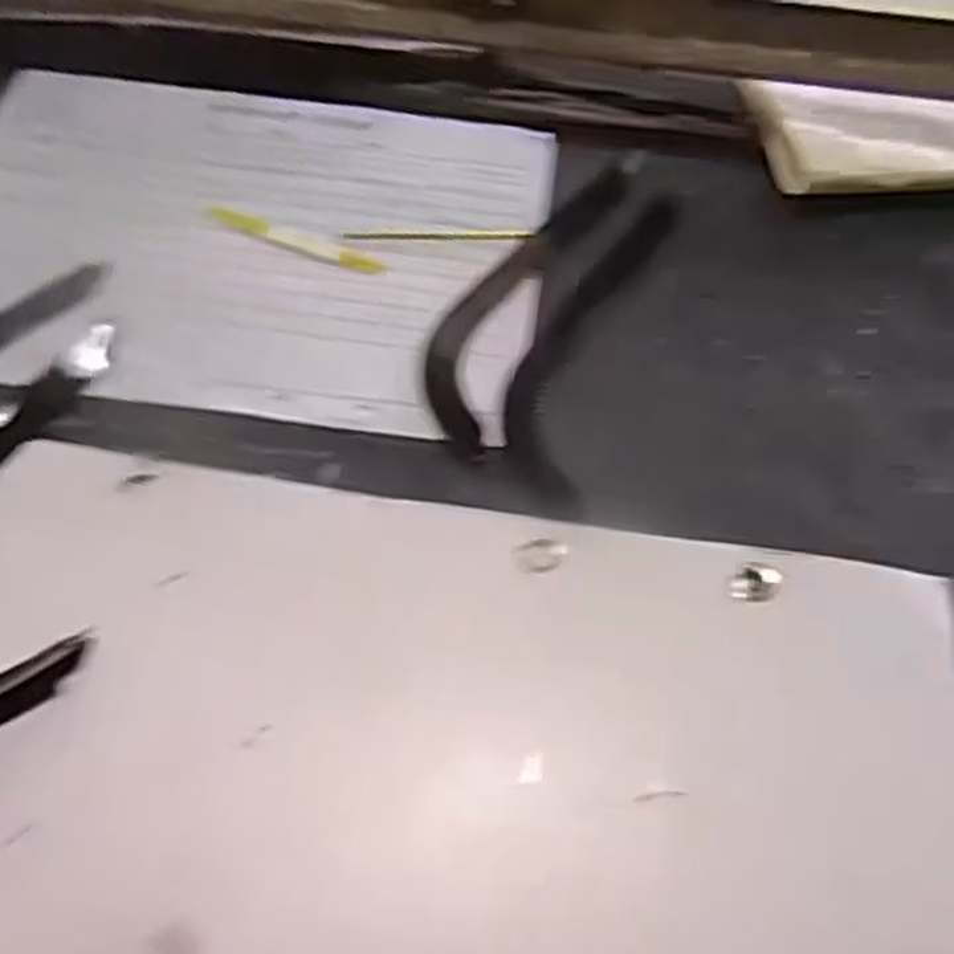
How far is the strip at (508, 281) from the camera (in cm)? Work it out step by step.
Edges: (634, 151), (465, 457)
Real size parallel to the image plane: about 16.3 cm
Size in pixels = sqrt((634 - 465)^2 + (457 - 151)^2) = 350 px
Focal length: about 950 px
Depth = focal length * real size / size in pixels = 950 * 16.3 / 350 = 44.2 cm
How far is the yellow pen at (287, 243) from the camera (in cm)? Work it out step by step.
Edges: (206, 211), (385, 272)
Real size parallel to the image plane: about 8.9 cm
Size in pixels = sqrt((385 - 206)^2 + (272 - 211)^2) = 189 px
Depth = focal length * real size / size in pixels = 950 * 8.9 / 189 = 44.7 cm
